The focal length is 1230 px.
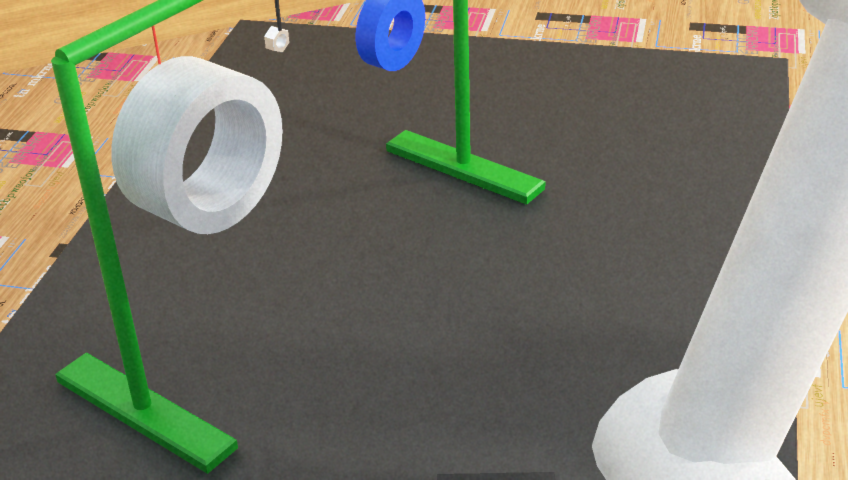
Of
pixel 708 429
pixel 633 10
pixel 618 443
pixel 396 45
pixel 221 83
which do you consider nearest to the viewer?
pixel 708 429

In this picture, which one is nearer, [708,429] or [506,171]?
[708,429]

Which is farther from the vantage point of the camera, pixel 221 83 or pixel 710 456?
pixel 221 83

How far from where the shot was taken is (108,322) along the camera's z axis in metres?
0.985

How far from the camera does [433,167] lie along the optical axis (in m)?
1.146

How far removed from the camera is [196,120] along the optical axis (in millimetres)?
765

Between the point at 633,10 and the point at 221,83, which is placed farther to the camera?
the point at 633,10

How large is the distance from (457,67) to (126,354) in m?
0.397

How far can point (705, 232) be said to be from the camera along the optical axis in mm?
1054

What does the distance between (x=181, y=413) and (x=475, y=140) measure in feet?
1.443

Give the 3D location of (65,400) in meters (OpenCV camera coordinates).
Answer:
(-0.266, 0.119, 0.913)

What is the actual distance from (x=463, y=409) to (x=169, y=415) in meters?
0.210

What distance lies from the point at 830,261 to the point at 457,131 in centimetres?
57.5

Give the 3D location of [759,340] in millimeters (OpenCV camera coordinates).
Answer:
(163, 49, 600)

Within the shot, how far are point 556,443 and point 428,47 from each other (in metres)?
0.609

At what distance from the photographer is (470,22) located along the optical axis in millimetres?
2987

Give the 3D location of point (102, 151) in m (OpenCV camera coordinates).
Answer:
(-0.669, -0.184, 2.562)

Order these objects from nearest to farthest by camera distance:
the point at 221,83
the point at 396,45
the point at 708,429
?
the point at 708,429
the point at 221,83
the point at 396,45

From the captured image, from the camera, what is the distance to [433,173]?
1144mm

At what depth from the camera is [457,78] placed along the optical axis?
1082 millimetres

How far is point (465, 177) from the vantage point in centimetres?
112.6

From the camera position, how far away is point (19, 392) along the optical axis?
0.921 meters

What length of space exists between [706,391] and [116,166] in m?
0.394
